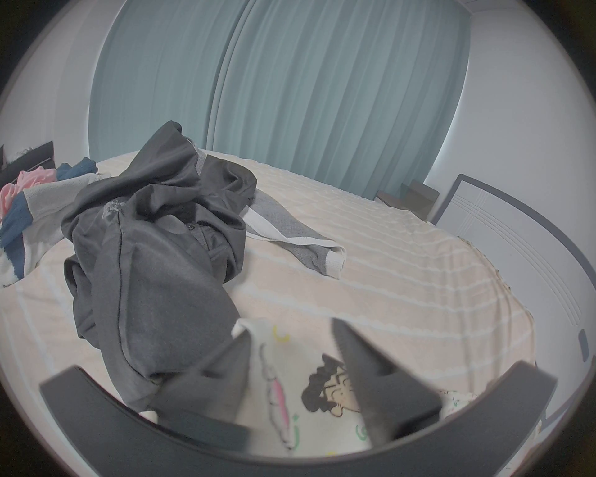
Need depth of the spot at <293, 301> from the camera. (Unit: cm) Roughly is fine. 21
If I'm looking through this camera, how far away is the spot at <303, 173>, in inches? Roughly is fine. 45
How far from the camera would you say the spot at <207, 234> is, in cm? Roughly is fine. 16
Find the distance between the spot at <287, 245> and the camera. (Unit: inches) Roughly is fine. 12
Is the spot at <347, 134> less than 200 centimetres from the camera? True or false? True.
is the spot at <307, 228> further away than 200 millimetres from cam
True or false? True.
